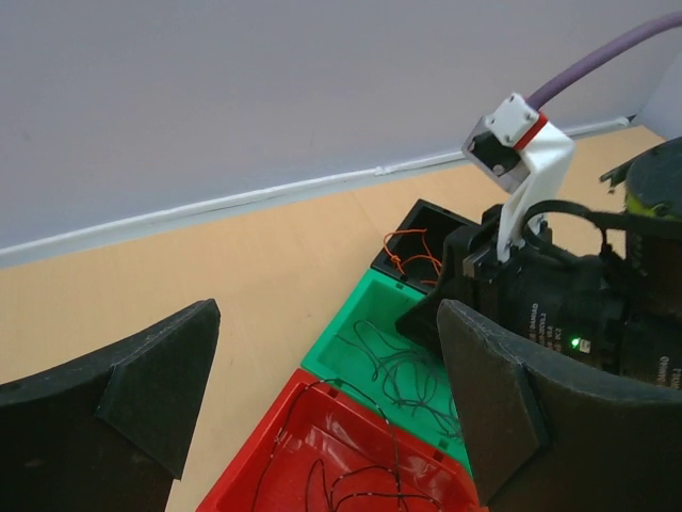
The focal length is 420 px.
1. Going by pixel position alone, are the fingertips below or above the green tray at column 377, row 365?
Above.
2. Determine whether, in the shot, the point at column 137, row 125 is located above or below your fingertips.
Above.
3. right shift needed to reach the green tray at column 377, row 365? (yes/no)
Yes.
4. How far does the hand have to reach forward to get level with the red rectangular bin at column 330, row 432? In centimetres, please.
Around 3.1 centimetres.
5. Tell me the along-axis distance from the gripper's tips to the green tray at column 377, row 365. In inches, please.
Around 3.9 inches.
